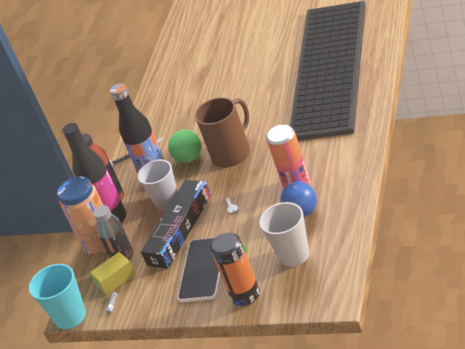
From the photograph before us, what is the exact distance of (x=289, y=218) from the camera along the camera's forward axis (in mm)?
2177

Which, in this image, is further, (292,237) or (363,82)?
(363,82)

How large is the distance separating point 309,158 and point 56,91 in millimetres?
2185

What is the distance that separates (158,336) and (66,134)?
40.7 cm

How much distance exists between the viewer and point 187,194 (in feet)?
7.678

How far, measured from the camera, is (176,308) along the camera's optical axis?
7.144ft

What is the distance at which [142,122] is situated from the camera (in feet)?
7.739

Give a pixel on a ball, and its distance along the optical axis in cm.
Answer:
(184, 146), 242.9 cm

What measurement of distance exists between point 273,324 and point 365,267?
0.188m

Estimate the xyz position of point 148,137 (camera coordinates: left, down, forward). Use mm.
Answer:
(161, -70, 2376)

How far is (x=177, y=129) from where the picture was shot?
2568mm

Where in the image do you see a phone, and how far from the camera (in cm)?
[199, 273], 221.5 cm

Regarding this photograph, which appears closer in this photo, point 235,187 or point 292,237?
point 292,237

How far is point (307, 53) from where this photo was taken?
2.609 metres

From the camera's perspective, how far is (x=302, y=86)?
99.50 inches

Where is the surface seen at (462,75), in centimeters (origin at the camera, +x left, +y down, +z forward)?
(-66.9, -28.8, 360.2)

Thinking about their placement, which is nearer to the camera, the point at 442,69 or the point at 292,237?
the point at 292,237

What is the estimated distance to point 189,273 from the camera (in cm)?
222.3

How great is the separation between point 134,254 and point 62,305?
20.3 centimetres
